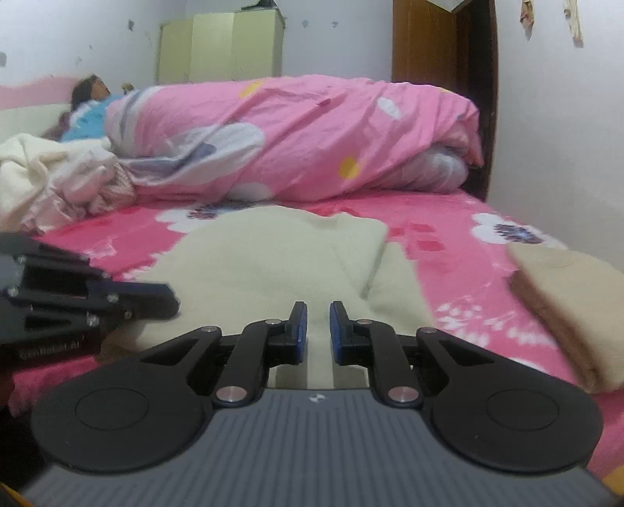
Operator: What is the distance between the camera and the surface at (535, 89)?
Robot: approx. 1.11 meters
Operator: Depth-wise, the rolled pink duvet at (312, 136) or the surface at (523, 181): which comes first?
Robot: the rolled pink duvet at (312, 136)
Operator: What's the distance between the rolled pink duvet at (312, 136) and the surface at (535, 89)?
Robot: approx. 1.47 meters
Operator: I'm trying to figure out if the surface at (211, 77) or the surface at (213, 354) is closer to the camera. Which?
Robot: the surface at (213, 354)
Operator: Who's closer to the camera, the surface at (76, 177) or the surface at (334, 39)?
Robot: the surface at (76, 177)
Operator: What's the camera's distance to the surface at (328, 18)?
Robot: approx. 2.05 meters
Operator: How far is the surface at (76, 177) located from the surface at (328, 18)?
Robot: approx. 2.52 meters
